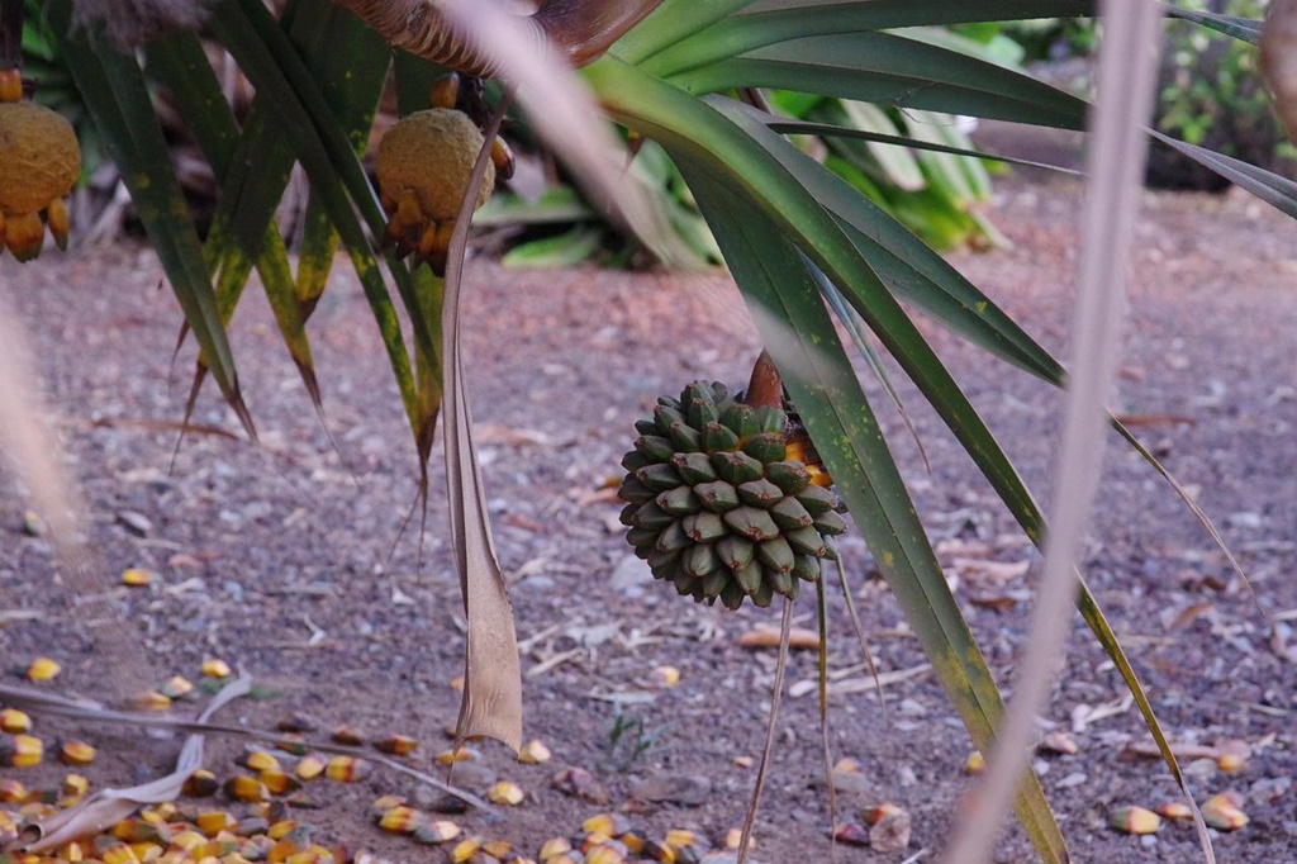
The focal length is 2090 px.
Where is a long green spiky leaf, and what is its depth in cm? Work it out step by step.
Location: (846, 266)
Endpoints: (626, 65), (1060, 857)
Span in the image = sqrt((1060 - 626)**2 + (857 - 65)**2) = 903 px
Real span ~ 67.4 cm
Distance from the camera = focal length * real span / span in the image = 2090 * 67.4 / 903 = 156.0 cm
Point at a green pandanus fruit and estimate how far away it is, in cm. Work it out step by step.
Location: (730, 494)
Endpoints: (680, 395), (784, 596)
Span in the image = sqrt((784 - 680)**2 + (596 - 395)**2) = 226 px
Real span ~ 16.7 cm
Distance from the camera = focal length * real span / span in the image = 2090 * 16.7 / 226 = 154.4 cm
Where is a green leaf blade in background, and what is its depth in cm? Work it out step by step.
Location: (893, 79)
Endpoints: (670, 75), (1083, 103)
Span in the image = sqrt((1083 - 670)**2 + (103 - 75)**2) = 414 px
Real span ~ 33.5 cm
Distance from the camera = focal length * real span / span in the image = 2090 * 33.5 / 414 = 169.1 cm
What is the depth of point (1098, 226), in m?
0.876
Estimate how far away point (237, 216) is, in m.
2.023
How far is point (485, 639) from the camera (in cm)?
129.7
